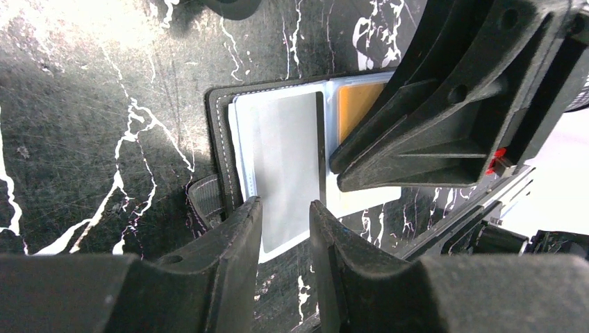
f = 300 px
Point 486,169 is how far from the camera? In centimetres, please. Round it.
17cm
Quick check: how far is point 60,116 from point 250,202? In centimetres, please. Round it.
8cm
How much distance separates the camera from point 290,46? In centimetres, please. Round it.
16cm
